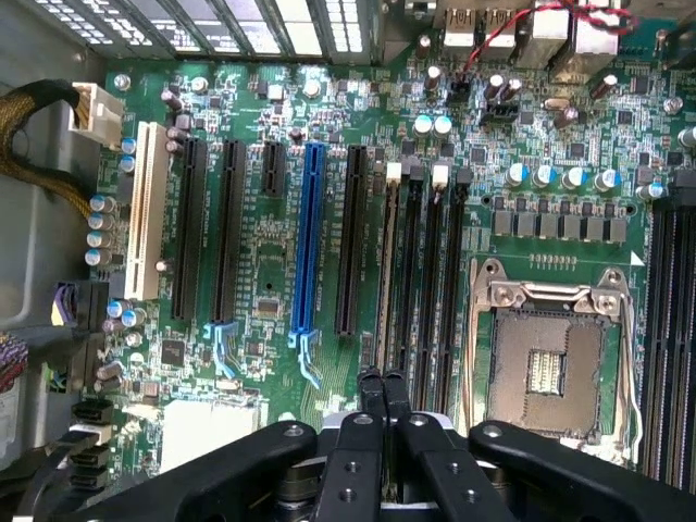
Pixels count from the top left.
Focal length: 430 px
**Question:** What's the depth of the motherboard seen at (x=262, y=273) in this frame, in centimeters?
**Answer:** 21.3 centimeters

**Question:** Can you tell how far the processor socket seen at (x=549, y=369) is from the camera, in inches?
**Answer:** 7.8 inches

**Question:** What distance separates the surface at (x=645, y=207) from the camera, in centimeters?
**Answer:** 19.7 centimeters

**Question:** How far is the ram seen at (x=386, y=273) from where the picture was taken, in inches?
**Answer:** 8.0 inches

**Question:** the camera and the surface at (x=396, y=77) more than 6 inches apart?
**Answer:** Yes

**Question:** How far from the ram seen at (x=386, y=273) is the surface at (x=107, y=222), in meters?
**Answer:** 0.143 meters

